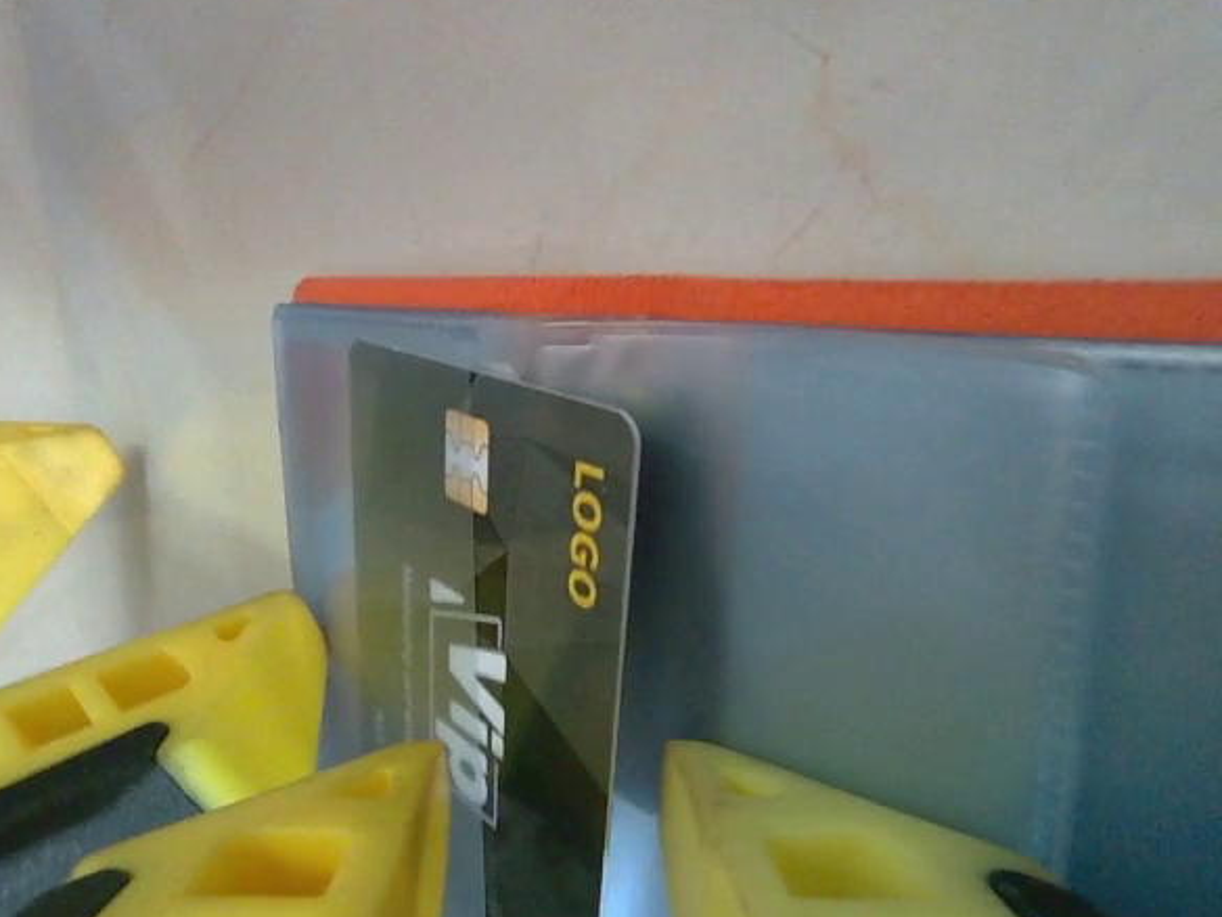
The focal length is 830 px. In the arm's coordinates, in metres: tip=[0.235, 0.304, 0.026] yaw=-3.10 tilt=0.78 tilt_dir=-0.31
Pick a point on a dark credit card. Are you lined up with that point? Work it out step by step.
Dark credit card: pixel (513, 616)
Where the gripper would land if lowered vertically: (576, 772)
Gap right in the image ≈ -0.010 m
Gap up in the image ≈ 0.016 m
Image right, in the arm's axes = (cos(yaw), sin(yaw)) = (cos(-3.10), sin(-3.10)) = (-0.999, -0.042)
Image up, in the arm's axes = (-sin(yaw), cos(yaw)) = (0.042, -0.999)
Move = gap right · image right + gap up · image up = -0.010 · (-0.999, -0.042) + 0.016 · (0.042, -0.999) = (0.011, -0.016) m
Goal = tip + move = (0.235, 0.304) + (0.011, -0.016) = (0.246, 0.288) m
Length of the move = √(0.011² + (-0.016)²) = 0.019 m
Lined up (within 0.02 m)? 0.019 < 0.02, so yes
